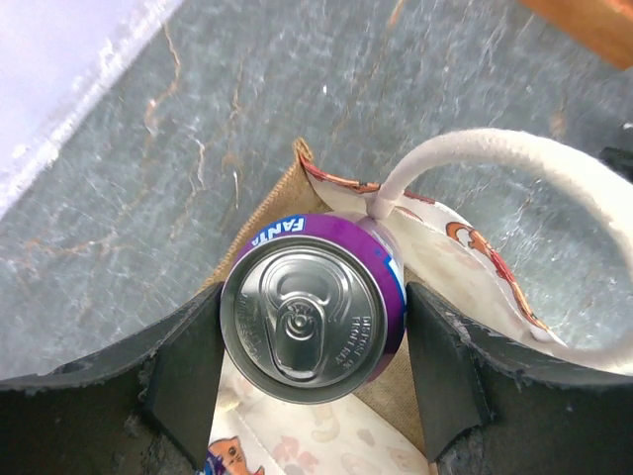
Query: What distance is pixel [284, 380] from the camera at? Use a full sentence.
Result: Pixel [284, 380] sits 4.9 in from the camera.
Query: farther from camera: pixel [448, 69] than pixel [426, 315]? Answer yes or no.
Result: Yes.
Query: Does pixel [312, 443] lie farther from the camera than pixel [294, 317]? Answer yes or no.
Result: Yes.
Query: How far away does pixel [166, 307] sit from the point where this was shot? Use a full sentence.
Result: The camera sees pixel [166, 307] at a depth of 13.8 in.
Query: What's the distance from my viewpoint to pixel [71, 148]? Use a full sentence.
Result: The distance between the lens and pixel [71, 148] is 14.2 in.
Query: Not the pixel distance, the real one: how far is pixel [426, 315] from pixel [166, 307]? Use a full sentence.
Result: In the real scene, pixel [426, 315] and pixel [166, 307] are separated by 11.7 in, point to point.
